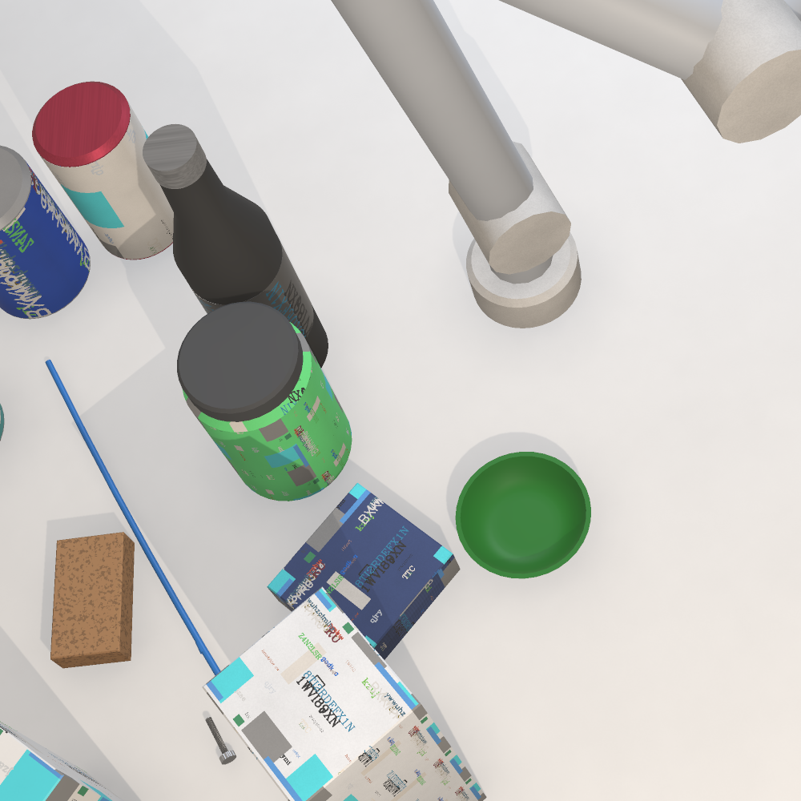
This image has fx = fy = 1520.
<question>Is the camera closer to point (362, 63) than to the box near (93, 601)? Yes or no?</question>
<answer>no</answer>
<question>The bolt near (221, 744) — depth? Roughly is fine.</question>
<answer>about 89 centimeters</answer>
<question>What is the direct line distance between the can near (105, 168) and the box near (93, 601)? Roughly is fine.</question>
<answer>about 27 centimeters</answer>
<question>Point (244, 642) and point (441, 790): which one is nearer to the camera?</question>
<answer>point (441, 790)</answer>
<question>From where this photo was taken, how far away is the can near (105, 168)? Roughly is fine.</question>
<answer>about 97 centimeters</answer>
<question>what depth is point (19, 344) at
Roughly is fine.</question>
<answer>about 105 centimeters</answer>
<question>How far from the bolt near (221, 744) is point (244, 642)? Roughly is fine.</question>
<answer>about 6 centimeters</answer>
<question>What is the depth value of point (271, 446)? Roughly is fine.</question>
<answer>about 88 centimeters</answer>
